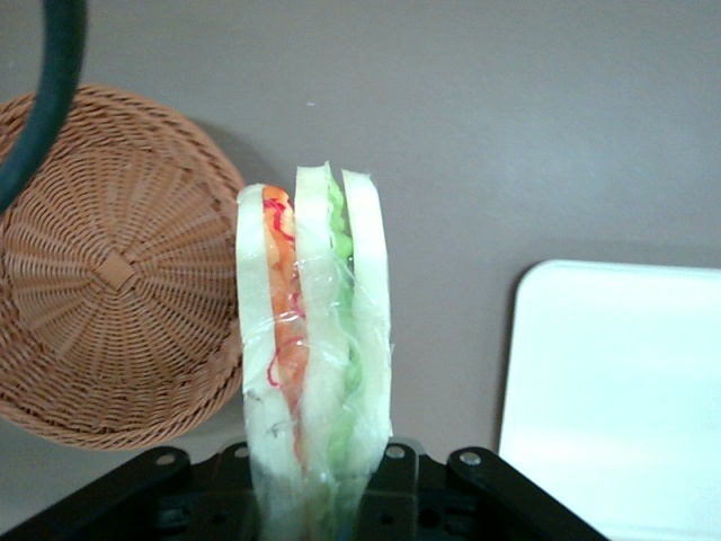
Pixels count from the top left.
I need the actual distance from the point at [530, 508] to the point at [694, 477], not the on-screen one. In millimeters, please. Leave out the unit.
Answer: 429
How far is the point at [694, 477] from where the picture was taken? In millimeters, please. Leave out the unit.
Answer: 400
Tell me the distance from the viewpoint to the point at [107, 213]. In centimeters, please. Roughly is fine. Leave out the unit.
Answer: 38
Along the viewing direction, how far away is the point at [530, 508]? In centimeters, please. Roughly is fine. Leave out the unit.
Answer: 9
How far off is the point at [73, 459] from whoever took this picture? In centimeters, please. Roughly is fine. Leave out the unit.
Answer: 43
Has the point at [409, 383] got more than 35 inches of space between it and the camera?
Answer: no
